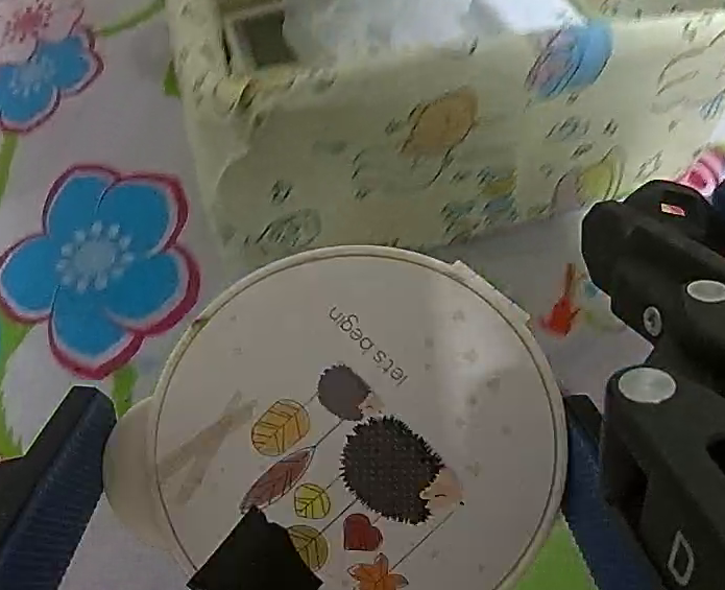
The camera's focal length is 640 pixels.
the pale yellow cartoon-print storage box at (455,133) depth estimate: 172 millimetres
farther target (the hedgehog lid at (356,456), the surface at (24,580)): the hedgehog lid at (356,456)
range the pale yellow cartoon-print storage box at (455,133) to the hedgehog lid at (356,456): 100 millimetres
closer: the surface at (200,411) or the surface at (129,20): the surface at (200,411)
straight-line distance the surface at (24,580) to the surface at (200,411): 44 millimetres
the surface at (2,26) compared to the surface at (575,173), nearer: the surface at (575,173)
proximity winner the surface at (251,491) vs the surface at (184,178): the surface at (251,491)
